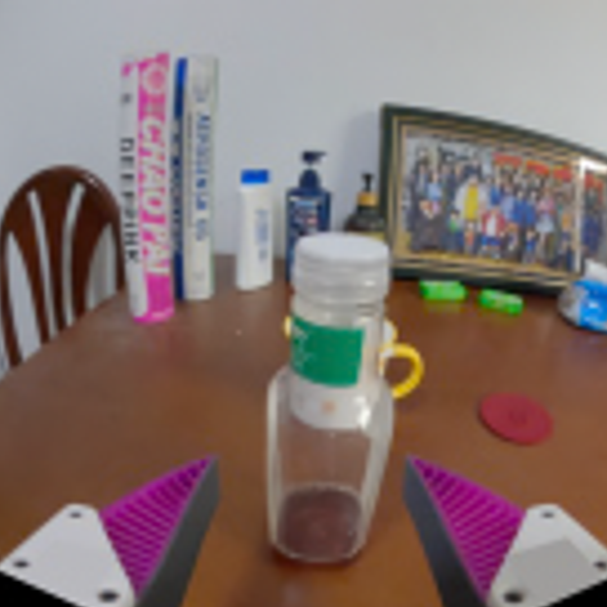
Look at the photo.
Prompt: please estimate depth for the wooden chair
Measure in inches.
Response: 30.6 inches.

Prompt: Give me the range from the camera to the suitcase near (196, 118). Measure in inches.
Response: Not in the image.

